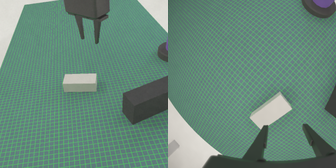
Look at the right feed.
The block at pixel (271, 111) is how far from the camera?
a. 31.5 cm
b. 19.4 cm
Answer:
b
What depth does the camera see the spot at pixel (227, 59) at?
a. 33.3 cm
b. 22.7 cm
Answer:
b
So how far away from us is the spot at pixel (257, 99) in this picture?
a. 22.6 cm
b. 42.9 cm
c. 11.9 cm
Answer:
a
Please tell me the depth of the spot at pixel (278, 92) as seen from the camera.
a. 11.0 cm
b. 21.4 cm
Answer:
b
